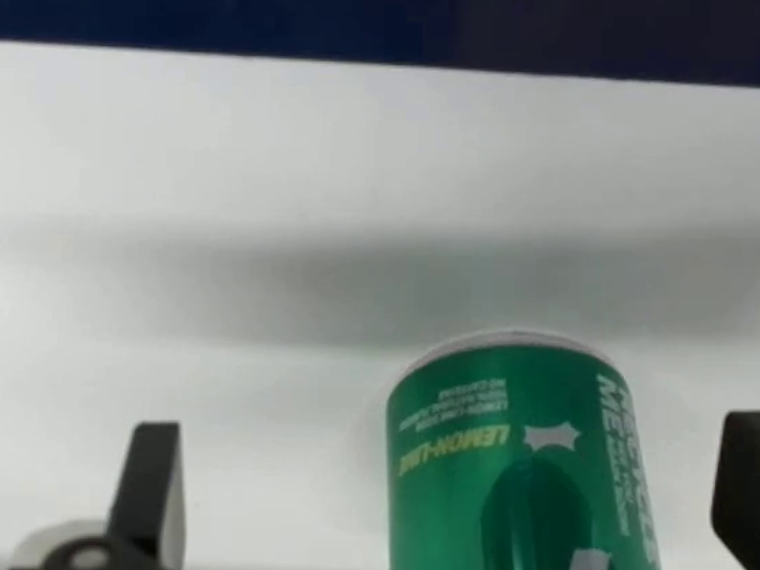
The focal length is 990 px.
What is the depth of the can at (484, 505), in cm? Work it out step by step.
Physical span ~ 5.7 cm
Edge pixels: (388, 511), (649, 496)
Span in the image = sqrt((649 - 388)**2 + (511 - 496)**2) = 261 px
Distance from the camera = focal length * physical span / span in the image = 990 * 5.7 / 261 = 21.6 cm
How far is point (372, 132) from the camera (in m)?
0.18
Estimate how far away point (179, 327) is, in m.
0.23
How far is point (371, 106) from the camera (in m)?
0.17
